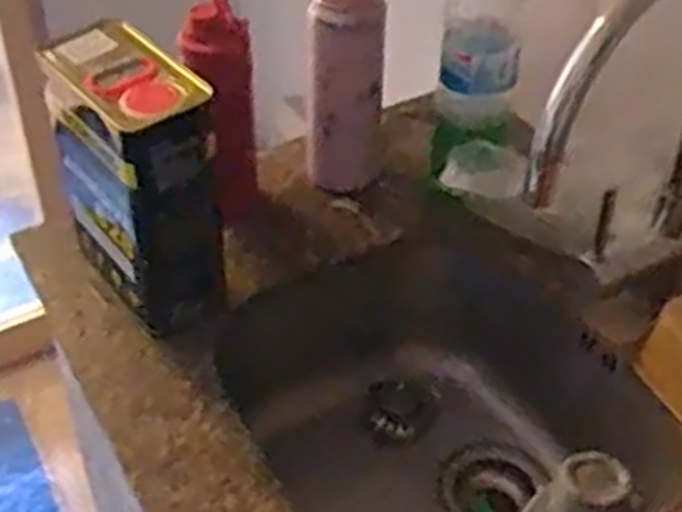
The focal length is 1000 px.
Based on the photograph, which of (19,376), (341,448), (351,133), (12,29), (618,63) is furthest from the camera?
(19,376)

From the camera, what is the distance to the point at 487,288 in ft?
3.791

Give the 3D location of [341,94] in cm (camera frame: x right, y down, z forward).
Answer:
(0.0, -16.6, 103.2)

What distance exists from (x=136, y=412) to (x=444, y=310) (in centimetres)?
42.0

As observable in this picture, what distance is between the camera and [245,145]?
100.1cm

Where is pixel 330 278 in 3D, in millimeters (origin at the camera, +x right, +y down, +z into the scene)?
(-12, 25, 1116)

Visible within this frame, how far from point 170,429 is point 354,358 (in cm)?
32.6

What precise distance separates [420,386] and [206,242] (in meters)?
0.381

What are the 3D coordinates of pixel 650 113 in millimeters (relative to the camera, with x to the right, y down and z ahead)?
(297, -138, 994)

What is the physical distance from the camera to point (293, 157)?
113.1 centimetres

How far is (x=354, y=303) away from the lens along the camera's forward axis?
3.727 ft

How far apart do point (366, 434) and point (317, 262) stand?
21.9 cm

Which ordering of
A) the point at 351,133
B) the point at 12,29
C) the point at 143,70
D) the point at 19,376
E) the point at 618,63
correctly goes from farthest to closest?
the point at 19,376 → the point at 12,29 → the point at 351,133 → the point at 618,63 → the point at 143,70

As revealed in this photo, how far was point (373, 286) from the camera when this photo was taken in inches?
44.74

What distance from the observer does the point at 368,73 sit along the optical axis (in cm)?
102.3

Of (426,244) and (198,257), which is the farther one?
(426,244)

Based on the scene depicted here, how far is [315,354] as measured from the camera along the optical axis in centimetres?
114.1

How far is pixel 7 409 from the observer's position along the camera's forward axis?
207.0 centimetres

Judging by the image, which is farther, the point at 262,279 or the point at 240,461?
the point at 262,279

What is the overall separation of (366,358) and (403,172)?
8.57 inches

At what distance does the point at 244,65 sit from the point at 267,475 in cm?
38.2

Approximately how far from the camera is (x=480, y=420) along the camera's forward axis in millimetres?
1187
